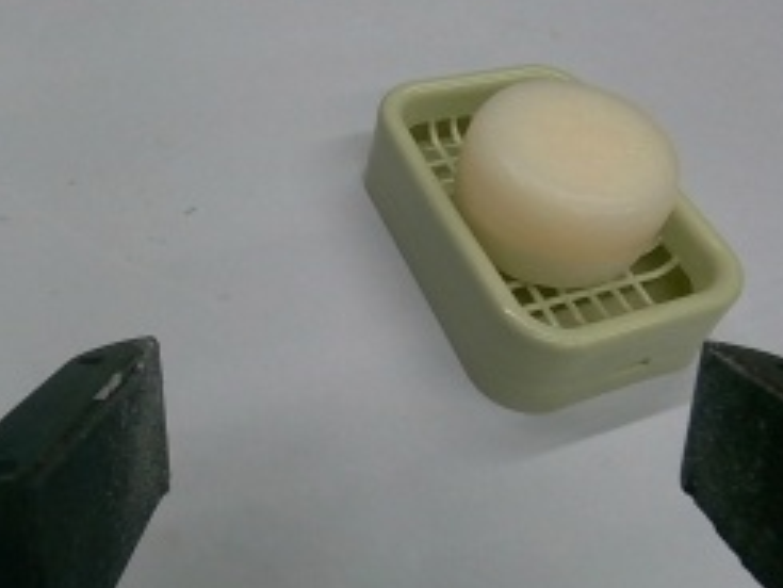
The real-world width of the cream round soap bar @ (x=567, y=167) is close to 6.3 centimetres.
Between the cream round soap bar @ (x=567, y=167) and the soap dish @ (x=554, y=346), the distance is 5.3 centimetres.
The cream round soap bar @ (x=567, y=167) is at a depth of 19.9 centimetres.
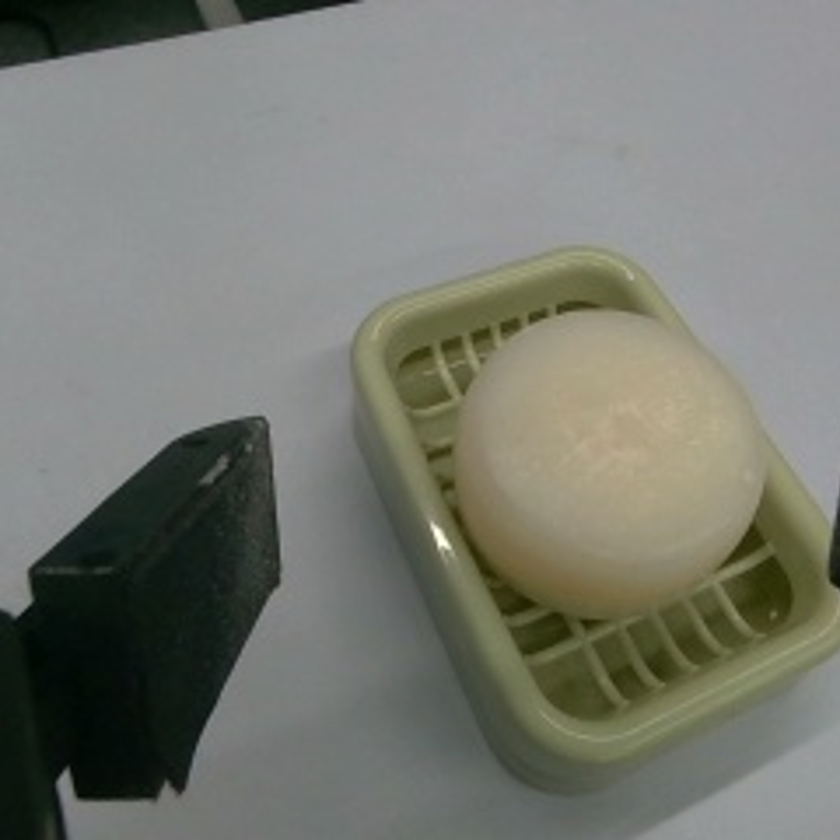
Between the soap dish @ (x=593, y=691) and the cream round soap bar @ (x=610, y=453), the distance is 5.0 centimetres.
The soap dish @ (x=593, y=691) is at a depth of 15.9 centimetres.
